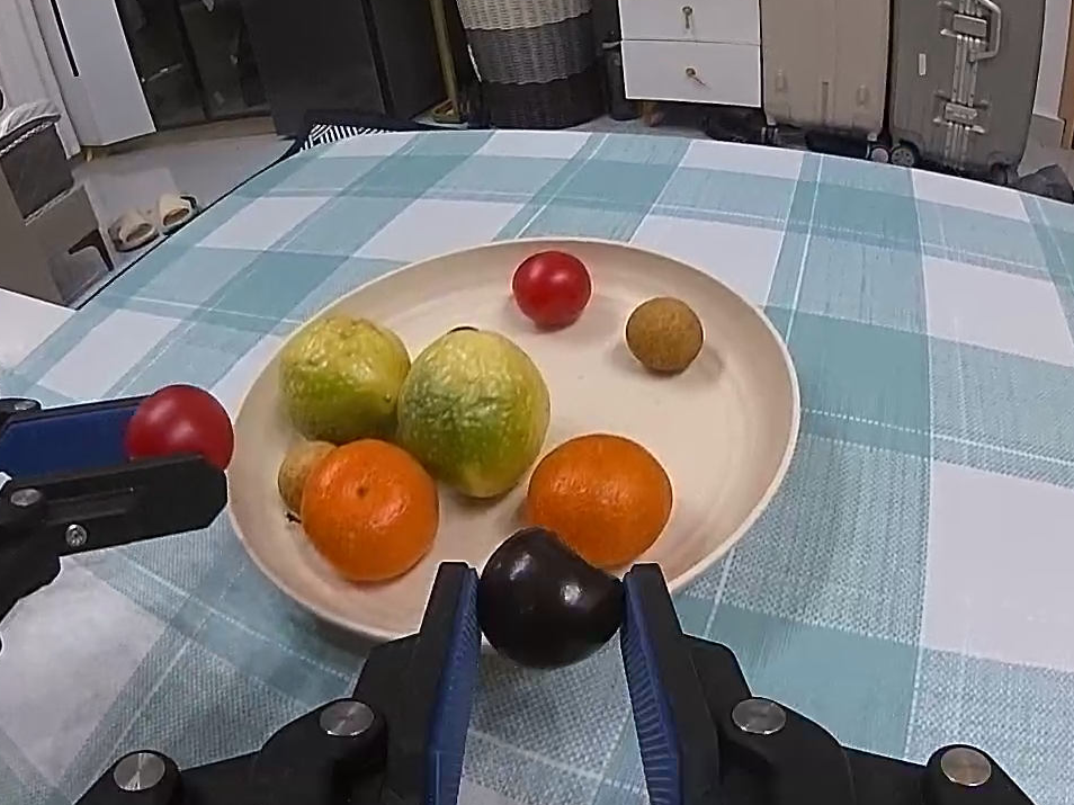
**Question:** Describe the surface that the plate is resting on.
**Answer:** A table with a checkered cloth

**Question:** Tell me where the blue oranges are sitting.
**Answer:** The oranges are not blue but orange, and they are on the round plate.

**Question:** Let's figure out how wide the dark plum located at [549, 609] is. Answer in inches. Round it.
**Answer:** Around 1 in

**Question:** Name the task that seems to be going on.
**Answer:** Sorting or moving fruit with grippers

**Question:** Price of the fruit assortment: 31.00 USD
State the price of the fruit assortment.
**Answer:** The fruit assortment costs 31.00 USD.

